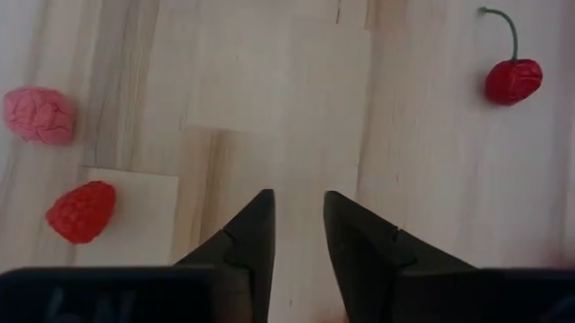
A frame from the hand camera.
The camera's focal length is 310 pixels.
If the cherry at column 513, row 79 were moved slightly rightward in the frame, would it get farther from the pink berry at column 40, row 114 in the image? Yes
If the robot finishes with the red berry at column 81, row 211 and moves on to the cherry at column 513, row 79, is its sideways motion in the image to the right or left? Right
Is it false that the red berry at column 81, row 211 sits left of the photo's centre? No
